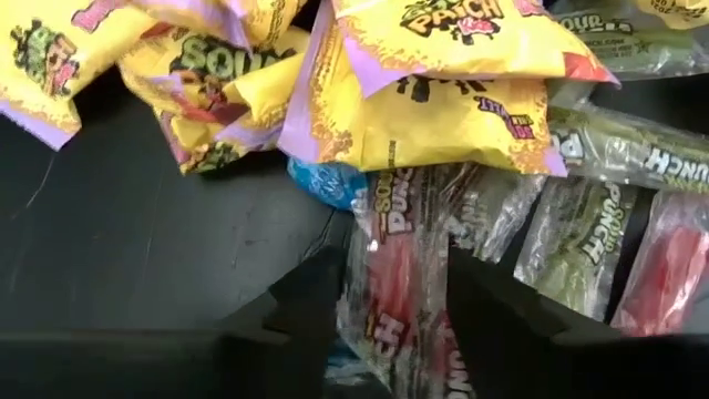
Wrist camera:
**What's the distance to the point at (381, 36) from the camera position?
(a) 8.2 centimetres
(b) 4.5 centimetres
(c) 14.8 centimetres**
(a)

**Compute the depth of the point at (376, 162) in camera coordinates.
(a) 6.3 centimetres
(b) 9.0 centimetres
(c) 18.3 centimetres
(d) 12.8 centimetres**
(b)

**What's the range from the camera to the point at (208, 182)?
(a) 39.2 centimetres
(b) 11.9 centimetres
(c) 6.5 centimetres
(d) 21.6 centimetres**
(b)

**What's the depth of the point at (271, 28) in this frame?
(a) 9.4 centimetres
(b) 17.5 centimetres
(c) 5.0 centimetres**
(a)

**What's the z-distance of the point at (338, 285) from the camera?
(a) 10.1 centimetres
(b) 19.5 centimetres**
(a)

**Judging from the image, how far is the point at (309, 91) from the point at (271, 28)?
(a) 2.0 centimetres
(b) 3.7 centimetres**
(a)

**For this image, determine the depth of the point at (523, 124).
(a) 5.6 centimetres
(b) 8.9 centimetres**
(b)

